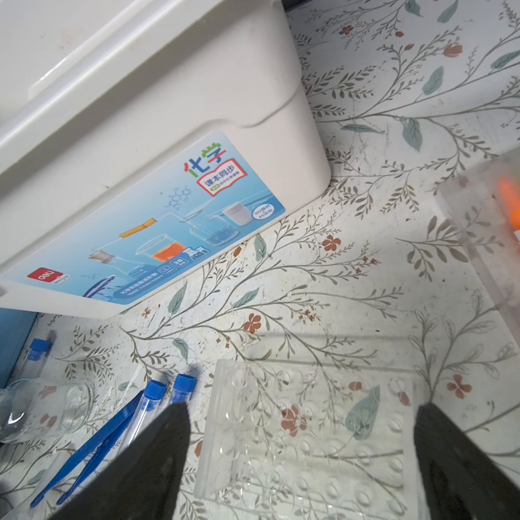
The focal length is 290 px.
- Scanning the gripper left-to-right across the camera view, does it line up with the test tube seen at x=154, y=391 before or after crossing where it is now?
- before
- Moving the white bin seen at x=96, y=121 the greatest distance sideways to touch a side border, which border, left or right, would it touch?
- right
